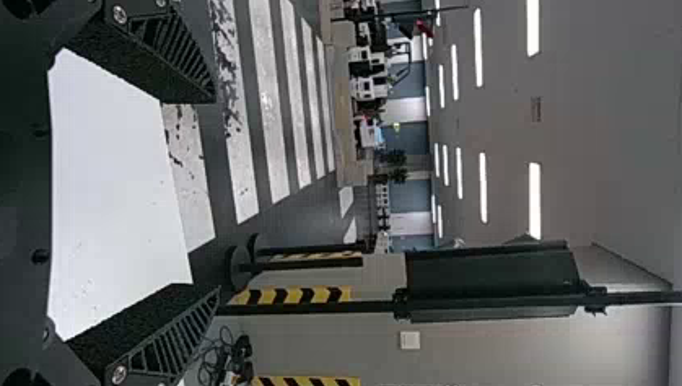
How far does pixel <391, 321> lie from the point of view of this shot, in feet? Digits only.
Answer: 7.6
i need the depth for pixel <160, 230>
Give it in feet. Digits only.
Answer: 2.0
Depth reading at pixel <368, 127>, in feet? Digits only.
Answer: 29.7
how far is it pixel <368, 127> to pixel <523, 258>
Give it in feet. Digits only.
Answer: 25.6
